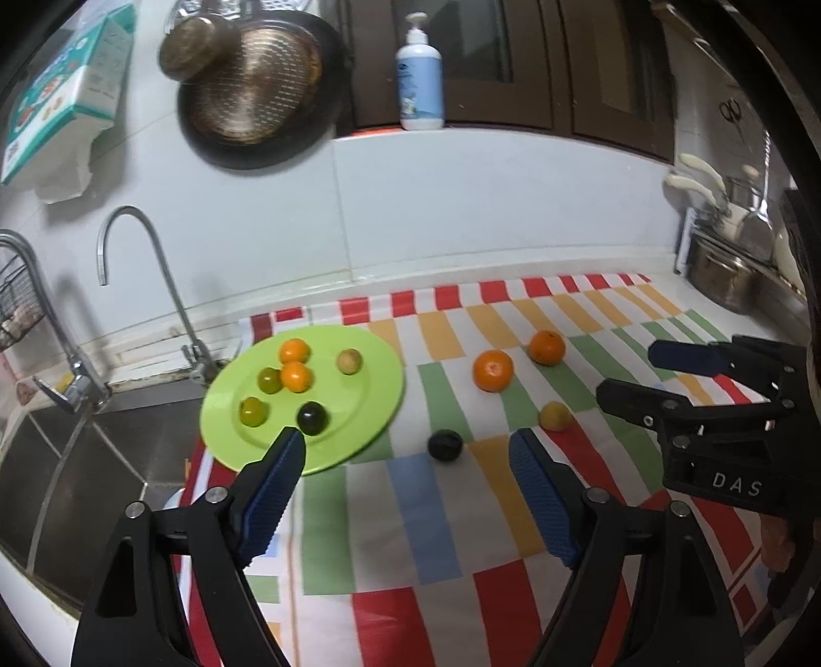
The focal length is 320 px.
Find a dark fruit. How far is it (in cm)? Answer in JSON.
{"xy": [445, 444], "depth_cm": 23.2}
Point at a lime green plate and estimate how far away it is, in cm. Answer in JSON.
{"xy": [369, 400], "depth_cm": 29.1}
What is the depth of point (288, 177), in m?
0.34
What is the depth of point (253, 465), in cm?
8.5
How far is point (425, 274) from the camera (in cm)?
44.4
